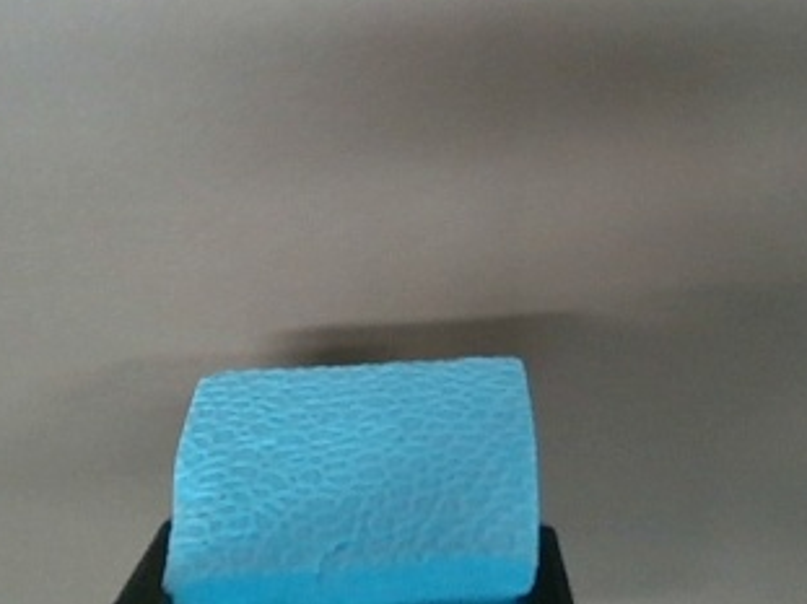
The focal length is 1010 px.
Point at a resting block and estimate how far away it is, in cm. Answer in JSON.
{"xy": [351, 571], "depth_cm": 14.1}
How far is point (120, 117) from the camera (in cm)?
21.1
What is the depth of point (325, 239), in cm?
21.9
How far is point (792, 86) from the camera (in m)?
0.21
